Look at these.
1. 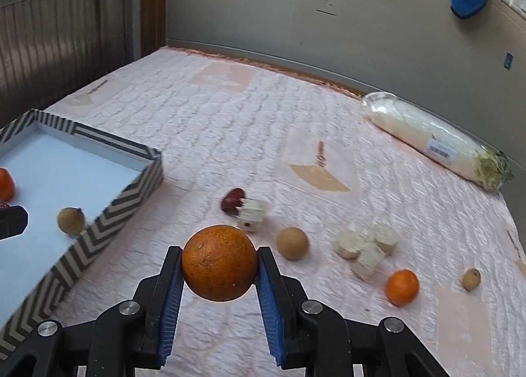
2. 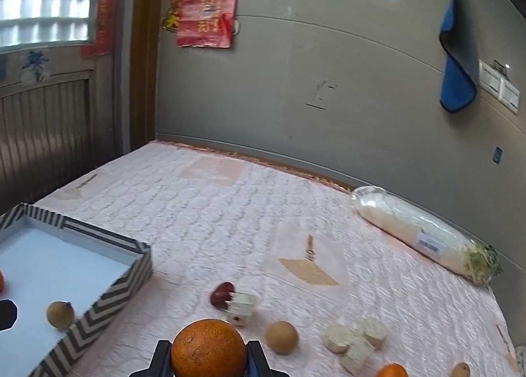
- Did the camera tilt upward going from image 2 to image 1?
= no
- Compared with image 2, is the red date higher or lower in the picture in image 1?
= higher
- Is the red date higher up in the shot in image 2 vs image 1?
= no
